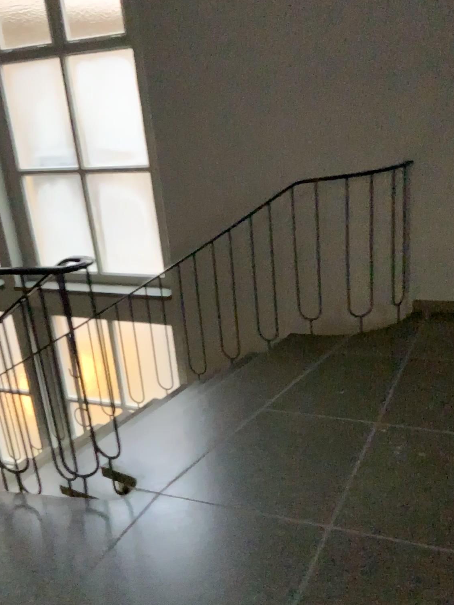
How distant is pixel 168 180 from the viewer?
14.6 ft

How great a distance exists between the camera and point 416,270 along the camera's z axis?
3921 mm

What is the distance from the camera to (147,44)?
4.20 m

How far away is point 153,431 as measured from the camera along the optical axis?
9.91 ft

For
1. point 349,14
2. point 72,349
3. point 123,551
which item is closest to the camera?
point 123,551

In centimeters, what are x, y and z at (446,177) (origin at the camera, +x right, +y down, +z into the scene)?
(125, -71, 366)

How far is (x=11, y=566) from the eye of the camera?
2.13 meters

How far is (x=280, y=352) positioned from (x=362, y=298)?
2.49 feet

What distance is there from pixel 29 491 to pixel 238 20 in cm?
289

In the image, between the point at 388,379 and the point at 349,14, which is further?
the point at 349,14

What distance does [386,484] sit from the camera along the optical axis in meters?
2.32

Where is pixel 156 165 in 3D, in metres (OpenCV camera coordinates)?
(-0.48, -0.94, 4.44)

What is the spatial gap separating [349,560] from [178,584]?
538 mm

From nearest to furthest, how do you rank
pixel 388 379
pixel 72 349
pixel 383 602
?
pixel 383 602 → pixel 388 379 → pixel 72 349

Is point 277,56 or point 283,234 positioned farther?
point 283,234

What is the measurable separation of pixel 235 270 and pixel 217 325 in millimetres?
411

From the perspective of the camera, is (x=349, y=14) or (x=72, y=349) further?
(x=349, y=14)

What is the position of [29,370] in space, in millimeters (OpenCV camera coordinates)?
(-840, 291, 2766)

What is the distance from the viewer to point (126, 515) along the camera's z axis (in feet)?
7.67

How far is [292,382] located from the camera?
3242mm

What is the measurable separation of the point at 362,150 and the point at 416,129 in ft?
1.09

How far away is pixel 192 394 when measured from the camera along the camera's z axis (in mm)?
3384

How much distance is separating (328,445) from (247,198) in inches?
81.7
